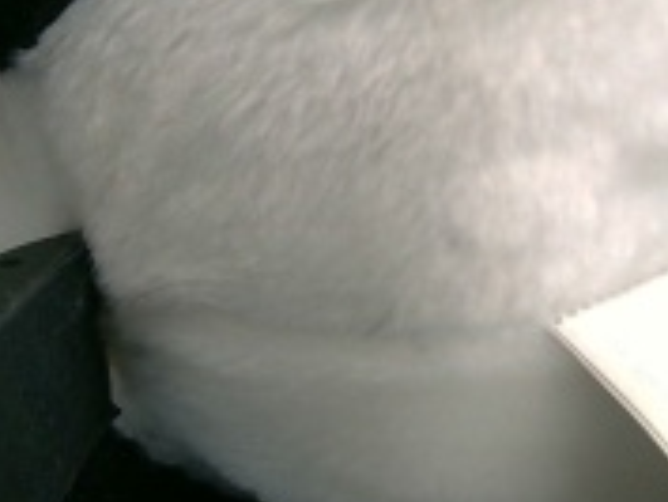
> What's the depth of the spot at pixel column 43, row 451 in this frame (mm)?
about 84 mm
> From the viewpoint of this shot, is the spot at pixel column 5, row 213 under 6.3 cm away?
no
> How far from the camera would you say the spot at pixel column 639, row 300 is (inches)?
about 3.1 in
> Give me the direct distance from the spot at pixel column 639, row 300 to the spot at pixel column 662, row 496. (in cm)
about 2.5 cm
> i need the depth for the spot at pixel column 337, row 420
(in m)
about 0.088 m
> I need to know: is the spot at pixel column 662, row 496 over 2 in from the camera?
yes
